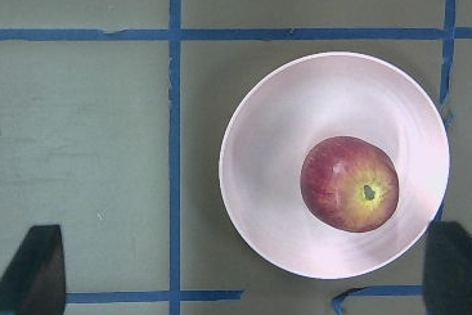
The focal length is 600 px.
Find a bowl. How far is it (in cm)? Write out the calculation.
Pixel: (322, 95)
Endpoints: (252, 246), (417, 82)
Apparent span = sqrt((417 - 252)^2 + (246 - 82)^2) = 233 px
Physical span ≈ 19.5 cm
Distance = focal length * physical span / apparent span = 600 * 19.5 / 233 = 50.2 cm
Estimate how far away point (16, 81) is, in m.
0.511
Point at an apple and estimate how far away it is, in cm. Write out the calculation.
Pixel: (347, 175)
Endpoints: (300, 184), (398, 184)
Apparent span = 398 - 300 = 98 px
Physical span ≈ 7.6 cm
Distance = focal length * physical span / apparent span = 600 * 7.6 / 98 = 46.5 cm
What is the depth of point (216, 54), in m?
0.516
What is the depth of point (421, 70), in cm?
52.7
